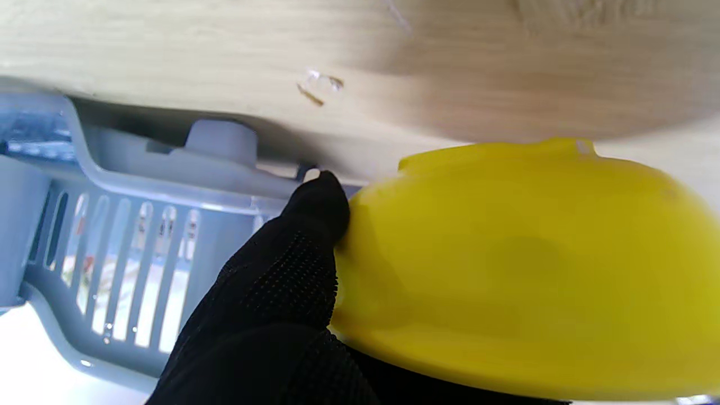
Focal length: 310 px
The spot at (79, 46) has a depth from the camera of 14 cm.
Along the camera's viewing axis, the spot at (420, 59) is 11 cm out.
Of the two, the spot at (174, 107) and the spot at (571, 130), the one nearest the camera is the spot at (571, 130).
From the look of it, the spot at (378, 82) is 14 cm from the camera.
Of the spot at (368, 44) and the spot at (286, 169), the one with the larger depth is the spot at (286, 169).
Between the spot at (286, 169) and the spot at (368, 44), the distance is 39 cm.
